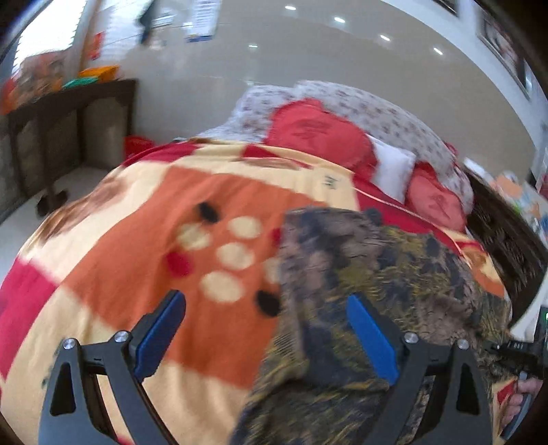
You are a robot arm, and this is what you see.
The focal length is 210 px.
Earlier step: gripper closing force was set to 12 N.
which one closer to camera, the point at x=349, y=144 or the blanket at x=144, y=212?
blanket at x=144, y=212

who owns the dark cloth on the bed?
can't tell from the photo

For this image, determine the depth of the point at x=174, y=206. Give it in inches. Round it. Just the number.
10

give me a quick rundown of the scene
A bedroom with a bed under a colourful orange, cream and red cover, with a dark patterned cloth spread on top. Red and white pillows are at the far end, and a dark table stands off to the left. Two dark gripper fingers with blue inner pads show at the bottom.

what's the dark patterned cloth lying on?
the multicoloured bed cover

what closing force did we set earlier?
12 N

